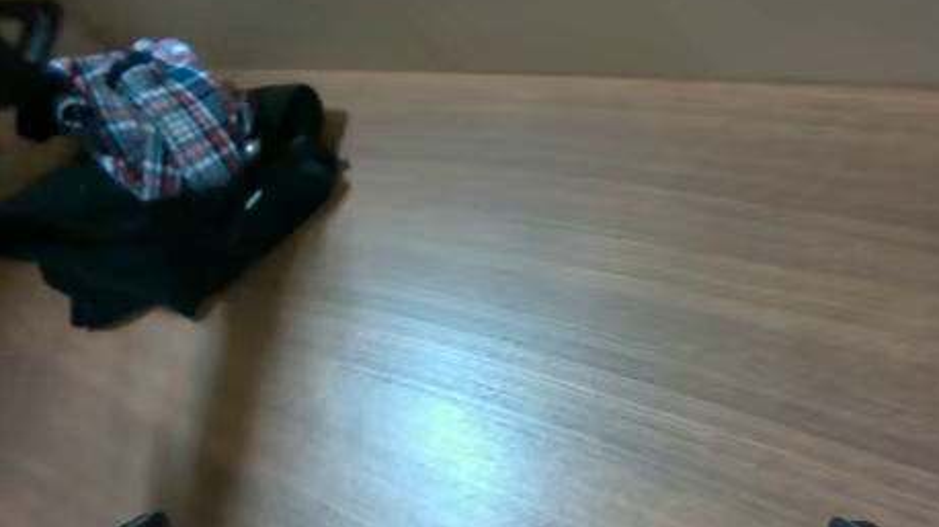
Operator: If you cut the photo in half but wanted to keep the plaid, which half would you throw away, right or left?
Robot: right
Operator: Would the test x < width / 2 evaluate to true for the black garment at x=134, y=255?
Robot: yes
